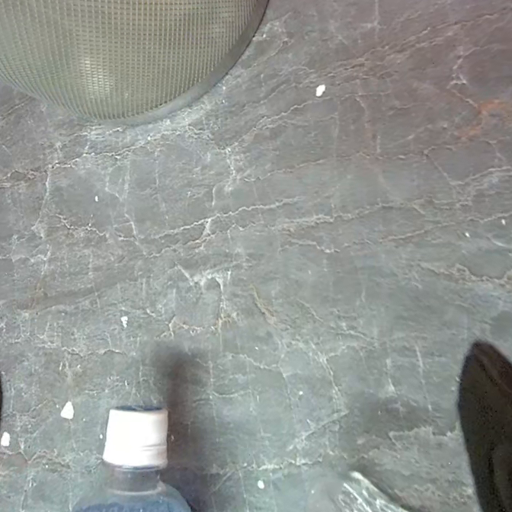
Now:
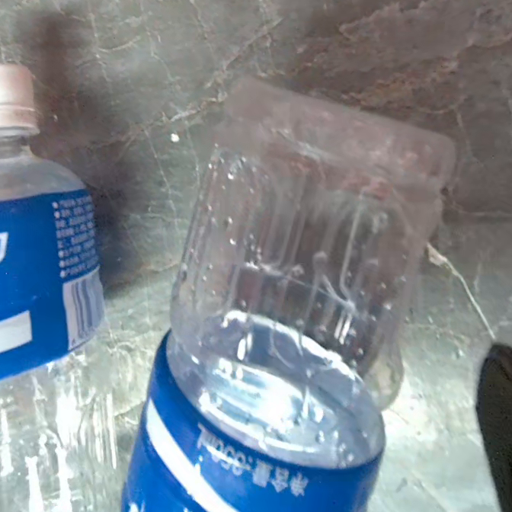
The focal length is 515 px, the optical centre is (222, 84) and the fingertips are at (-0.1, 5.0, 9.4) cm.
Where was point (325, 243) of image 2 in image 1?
out of view
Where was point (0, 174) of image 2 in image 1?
[145, 509]
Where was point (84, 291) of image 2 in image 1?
out of view
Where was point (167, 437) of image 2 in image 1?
out of view
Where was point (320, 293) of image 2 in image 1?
out of view
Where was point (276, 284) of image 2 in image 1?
out of view
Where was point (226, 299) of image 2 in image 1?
out of view
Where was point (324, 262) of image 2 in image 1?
out of view
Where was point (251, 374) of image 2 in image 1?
out of view
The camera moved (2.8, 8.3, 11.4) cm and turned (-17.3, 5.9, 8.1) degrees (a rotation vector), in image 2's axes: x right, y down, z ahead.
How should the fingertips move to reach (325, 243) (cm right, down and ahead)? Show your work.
Same point in image 1: out of view, so can't triangulate
Depth by eye: about 11.3 cm
Right of the camera: about 2.3 cm
Down from the camera: about 3.3 cm
Offset = (right, down, depth) - fingertips = (2.3, 3.3, 11.3) - (-0.1, 5.0, 9.4) = (2.4, -1.7, 1.9) cm
Between the fingers? no
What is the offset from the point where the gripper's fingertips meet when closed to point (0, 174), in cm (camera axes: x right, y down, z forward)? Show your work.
Same point in image 1: (145, 509)
Lens distortion: small
Corrected for the turn = (145, 509) rotated by (17.3, -5.9, -8.1) degrees = (149, 307)
Disparity in x = 149 - 0 = 149 px
Pixels from centre = 149 - 222 = -73 px
Depth = (focal length * move right - pixels from centre * move ahead) / disparity = (515 * 2.8 - (-73) * 11.4) / 149 = (1442 - (-832.2)) / 149 = 2274.2 / 149 = 15.3 cm
Right of the camera: about -6.6 cm
Down from the camera: about 2.5 cm
Offset = (right, down, depth) - fingertips = (-6.6, 2.5, 15.3) - (-0.1, 5.0, 9.4) = (-6.5, -2.5, 5.9) cm
Between the fingers? no
